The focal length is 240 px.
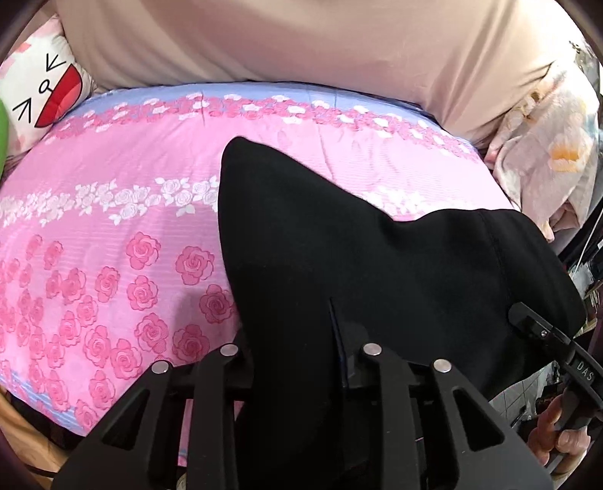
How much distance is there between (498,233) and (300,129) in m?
0.342

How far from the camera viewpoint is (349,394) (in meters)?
0.065

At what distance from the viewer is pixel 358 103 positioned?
51.0cm

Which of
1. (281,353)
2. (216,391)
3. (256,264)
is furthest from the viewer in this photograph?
(256,264)

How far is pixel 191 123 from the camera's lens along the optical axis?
336mm

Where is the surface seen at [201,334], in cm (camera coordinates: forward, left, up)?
(16.3, 7.8, -7.0)

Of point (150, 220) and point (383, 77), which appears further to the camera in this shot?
point (383, 77)

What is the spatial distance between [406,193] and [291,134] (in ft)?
0.680

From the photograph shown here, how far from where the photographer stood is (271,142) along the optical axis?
33.0 cm

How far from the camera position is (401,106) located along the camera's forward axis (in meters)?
0.560

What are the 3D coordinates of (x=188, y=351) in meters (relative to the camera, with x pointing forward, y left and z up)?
(0.153, 0.086, -0.082)

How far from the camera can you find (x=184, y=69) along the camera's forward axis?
397 mm

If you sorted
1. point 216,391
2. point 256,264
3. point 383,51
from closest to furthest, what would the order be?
point 216,391 < point 256,264 < point 383,51

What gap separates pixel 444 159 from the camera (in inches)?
18.04

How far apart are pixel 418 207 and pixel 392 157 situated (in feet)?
0.418

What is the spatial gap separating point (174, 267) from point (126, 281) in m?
0.051

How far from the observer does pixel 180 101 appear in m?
0.386

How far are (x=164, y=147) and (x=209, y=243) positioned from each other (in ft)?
0.663

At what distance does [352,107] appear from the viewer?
490mm

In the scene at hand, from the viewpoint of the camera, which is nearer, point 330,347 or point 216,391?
point 216,391

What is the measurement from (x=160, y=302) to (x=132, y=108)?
0.479 metres

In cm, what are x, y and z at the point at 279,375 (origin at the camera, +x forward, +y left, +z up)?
(7.7, 0.8, -4.8)

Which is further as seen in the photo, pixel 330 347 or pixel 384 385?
pixel 330 347
